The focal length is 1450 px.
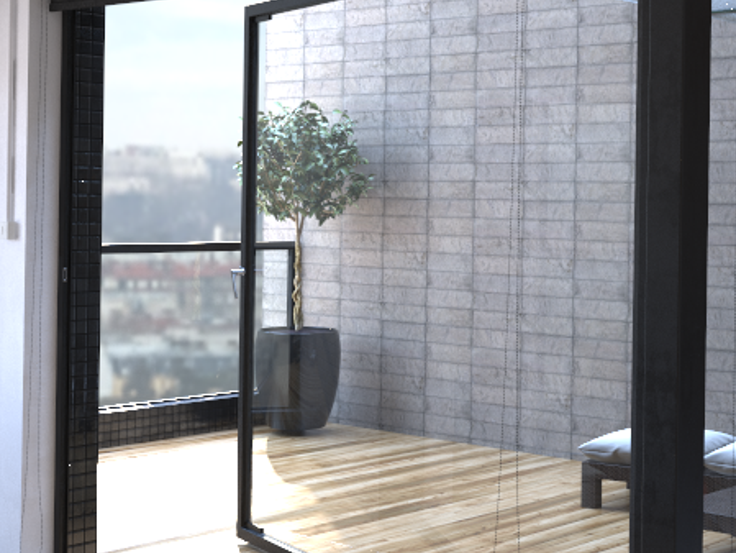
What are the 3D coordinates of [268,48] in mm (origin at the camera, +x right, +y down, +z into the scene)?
(-374, -860, 5515)

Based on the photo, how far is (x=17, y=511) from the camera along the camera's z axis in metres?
5.24

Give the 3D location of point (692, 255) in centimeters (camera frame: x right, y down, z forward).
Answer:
(79, -5, 347)

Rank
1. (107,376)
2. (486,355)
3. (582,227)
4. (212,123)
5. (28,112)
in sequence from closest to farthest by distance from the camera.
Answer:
(582,227) < (486,355) < (28,112) < (107,376) < (212,123)

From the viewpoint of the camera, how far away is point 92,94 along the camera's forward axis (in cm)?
533

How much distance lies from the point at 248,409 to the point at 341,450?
77cm

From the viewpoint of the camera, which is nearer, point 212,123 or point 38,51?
point 38,51

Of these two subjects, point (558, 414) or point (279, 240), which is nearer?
point (558, 414)

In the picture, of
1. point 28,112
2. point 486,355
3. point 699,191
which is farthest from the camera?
point 28,112

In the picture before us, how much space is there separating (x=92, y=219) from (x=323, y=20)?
1.10 m

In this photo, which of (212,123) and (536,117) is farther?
(212,123)

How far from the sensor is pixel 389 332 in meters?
4.73

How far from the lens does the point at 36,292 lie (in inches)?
205

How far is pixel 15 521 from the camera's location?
17.2 ft

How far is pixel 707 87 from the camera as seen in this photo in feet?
11.5

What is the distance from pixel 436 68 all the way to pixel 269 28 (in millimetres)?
1237

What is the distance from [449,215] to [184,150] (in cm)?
3962

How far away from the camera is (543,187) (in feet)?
13.0

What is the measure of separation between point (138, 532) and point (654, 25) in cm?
336

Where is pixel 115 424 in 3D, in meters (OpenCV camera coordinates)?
(-1.32, 0.77, 7.93)

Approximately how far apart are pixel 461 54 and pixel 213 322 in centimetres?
444

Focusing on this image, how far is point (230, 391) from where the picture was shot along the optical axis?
862 cm

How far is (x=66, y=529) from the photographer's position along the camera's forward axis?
5341 mm
